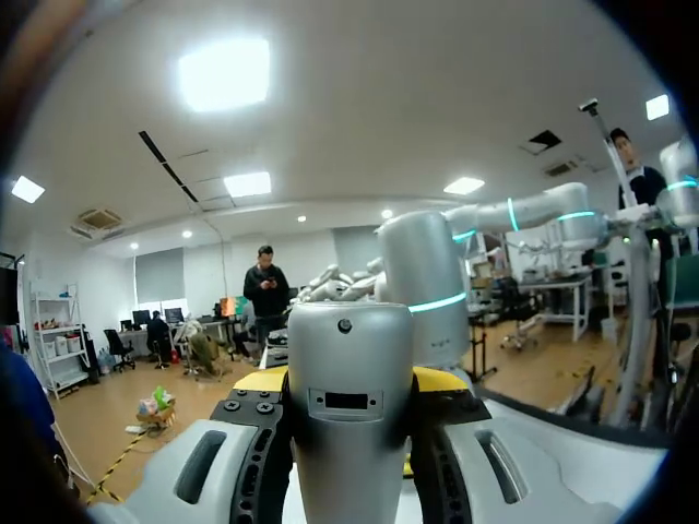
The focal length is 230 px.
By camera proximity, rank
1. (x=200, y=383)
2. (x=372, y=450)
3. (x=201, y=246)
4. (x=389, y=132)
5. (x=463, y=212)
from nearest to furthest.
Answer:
(x=372, y=450), (x=463, y=212), (x=389, y=132), (x=200, y=383), (x=201, y=246)

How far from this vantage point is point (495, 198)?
14.535 feet

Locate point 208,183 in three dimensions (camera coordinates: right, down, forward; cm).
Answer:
(-188.8, -111.2, 238.4)

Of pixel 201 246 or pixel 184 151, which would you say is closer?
pixel 184 151

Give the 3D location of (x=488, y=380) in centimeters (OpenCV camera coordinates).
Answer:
(129.5, 106.8, 178.9)

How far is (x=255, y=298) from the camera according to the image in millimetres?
2612

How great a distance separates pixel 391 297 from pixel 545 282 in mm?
3328

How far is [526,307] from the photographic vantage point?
97.73 inches

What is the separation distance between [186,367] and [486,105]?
575.6 centimetres

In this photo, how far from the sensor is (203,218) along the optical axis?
3.17m

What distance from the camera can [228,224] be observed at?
369.6cm

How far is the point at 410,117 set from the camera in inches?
74.11

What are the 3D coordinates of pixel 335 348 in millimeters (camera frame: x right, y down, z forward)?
(-6, 25, 72)

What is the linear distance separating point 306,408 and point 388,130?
256.1 cm

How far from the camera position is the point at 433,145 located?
2.44m

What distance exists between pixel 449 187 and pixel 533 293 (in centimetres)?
239.1

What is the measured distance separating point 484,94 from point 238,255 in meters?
4.79

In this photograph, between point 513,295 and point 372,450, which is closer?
point 372,450

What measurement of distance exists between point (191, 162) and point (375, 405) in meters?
2.76

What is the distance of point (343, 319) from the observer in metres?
0.07

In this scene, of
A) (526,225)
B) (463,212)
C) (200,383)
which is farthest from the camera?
(200,383)

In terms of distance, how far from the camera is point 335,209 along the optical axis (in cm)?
414.2

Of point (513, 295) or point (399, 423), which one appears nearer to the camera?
point (399, 423)
